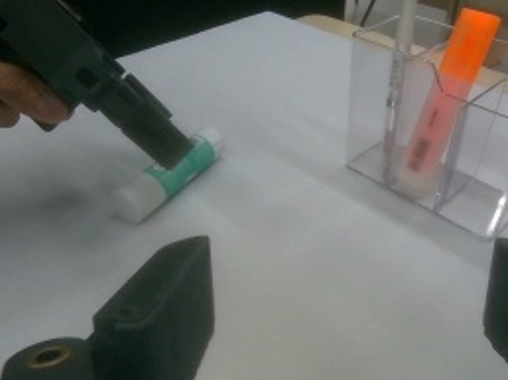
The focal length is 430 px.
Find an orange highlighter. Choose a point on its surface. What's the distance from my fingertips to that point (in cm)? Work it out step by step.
Where the fingertips would meet: at (344, 259), depth ~ 11.2 cm
Orange highlighter: at (475, 30), depth ~ 25.8 cm
Ahead = object depth - fingertip depth = 25.8 - 11.2 = 14.6 cm
Right of the fingertips ~ 9.1 cm
Down from the fingertips ~ -13.0 cm
Distance = sqrt(ahead**2 + right**2 + down**2) = sqrt(14.6**2 + 9.1**2 + (-13.0)**2) = 21.6 cm
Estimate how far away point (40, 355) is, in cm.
6.3
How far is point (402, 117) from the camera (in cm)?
27.5
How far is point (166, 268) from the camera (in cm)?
8.1
